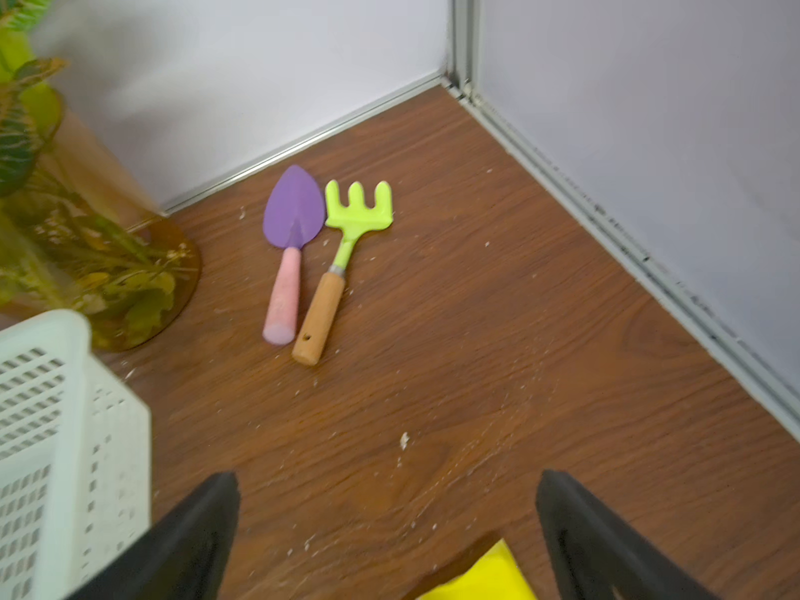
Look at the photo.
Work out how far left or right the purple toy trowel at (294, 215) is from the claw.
Just about 0.092 metres to the left.
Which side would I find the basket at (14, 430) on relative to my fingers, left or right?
Hmm, left.
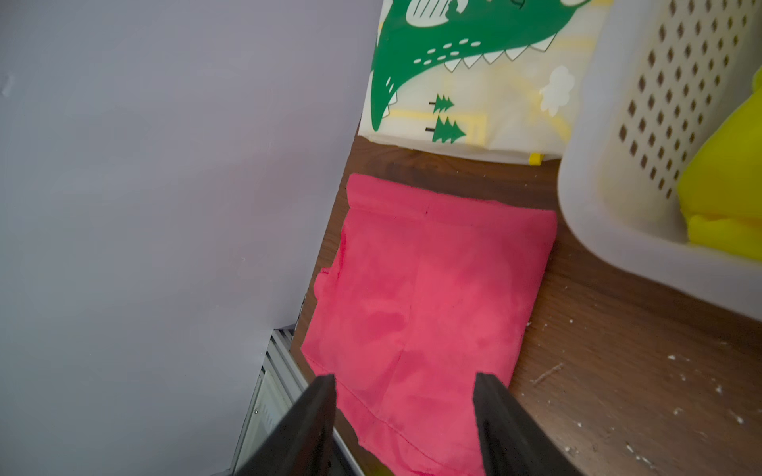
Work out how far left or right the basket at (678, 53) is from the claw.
Just about 0.134 metres to the right.
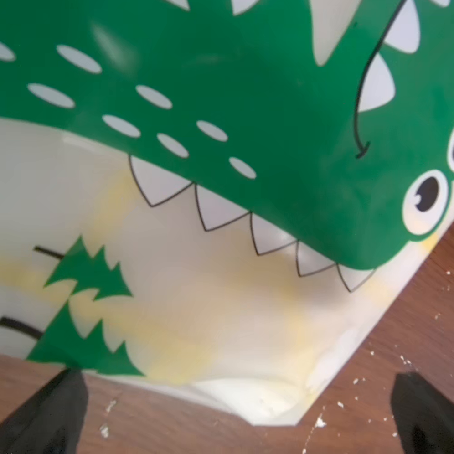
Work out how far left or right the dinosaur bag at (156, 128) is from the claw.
Just about 0.023 metres to the left.
